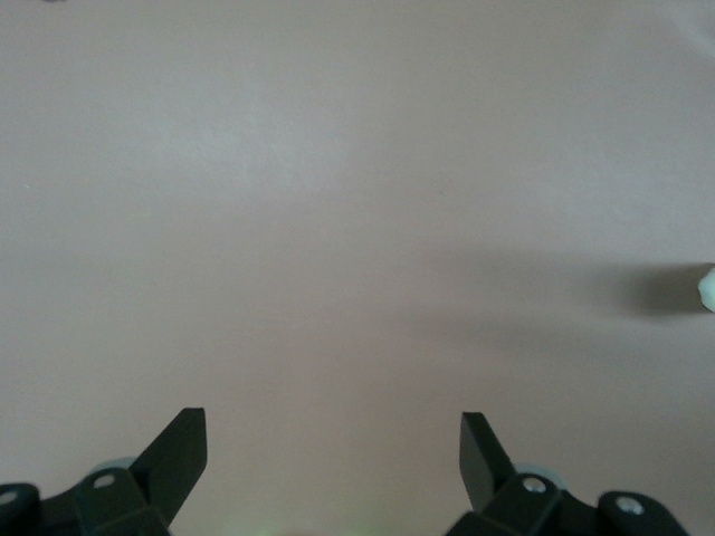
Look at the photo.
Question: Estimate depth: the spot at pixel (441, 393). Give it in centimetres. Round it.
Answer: approx. 66 centimetres

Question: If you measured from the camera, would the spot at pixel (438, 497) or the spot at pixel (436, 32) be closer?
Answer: the spot at pixel (436, 32)

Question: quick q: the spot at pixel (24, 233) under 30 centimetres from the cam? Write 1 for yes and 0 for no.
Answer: 0

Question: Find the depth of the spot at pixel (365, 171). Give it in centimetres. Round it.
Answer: approx. 61 centimetres

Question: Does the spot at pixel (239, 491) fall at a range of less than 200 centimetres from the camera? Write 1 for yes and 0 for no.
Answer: 1

